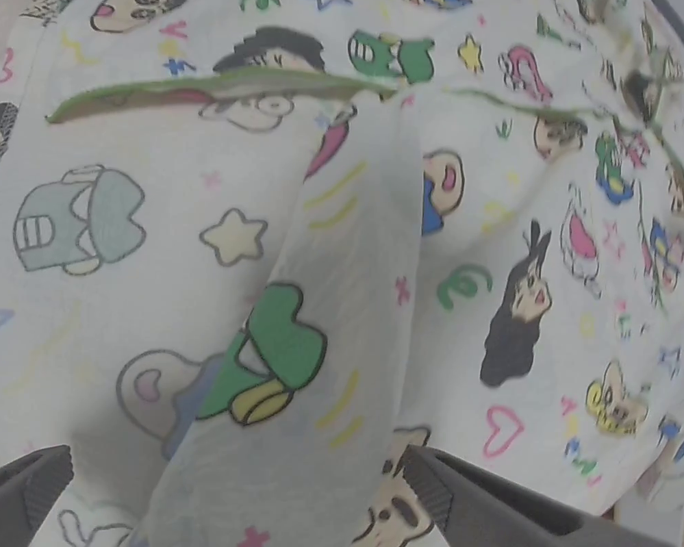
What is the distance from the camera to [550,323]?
6.20 inches

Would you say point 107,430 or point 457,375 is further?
point 457,375

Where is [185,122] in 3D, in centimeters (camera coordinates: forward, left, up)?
(12.2, 5.8, 6.0)

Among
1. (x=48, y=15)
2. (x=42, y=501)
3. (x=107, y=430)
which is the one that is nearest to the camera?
(x=42, y=501)

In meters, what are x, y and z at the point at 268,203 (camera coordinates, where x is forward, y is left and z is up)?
(0.121, 0.025, 0.024)

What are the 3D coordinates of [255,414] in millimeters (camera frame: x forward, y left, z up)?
(89, 22, -38)

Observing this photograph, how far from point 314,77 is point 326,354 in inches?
4.23

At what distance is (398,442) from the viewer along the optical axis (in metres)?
0.118

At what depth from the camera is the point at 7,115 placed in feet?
0.311

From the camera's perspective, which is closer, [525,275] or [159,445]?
[159,445]

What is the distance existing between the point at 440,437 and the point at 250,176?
117mm

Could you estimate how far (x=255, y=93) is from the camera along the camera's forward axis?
13.3cm

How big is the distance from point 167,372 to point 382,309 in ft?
0.218

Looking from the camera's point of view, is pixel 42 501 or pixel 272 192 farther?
pixel 272 192

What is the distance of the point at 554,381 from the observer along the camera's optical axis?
153mm

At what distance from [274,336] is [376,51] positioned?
14.8 cm

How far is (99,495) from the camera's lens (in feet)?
0.265

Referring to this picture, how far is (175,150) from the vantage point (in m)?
0.117

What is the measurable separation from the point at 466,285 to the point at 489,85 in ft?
0.405

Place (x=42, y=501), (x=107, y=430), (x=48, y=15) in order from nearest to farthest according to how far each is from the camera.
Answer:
1. (x=42, y=501)
2. (x=107, y=430)
3. (x=48, y=15)

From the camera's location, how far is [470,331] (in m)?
0.138

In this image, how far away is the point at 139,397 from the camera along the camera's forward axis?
9.1 centimetres
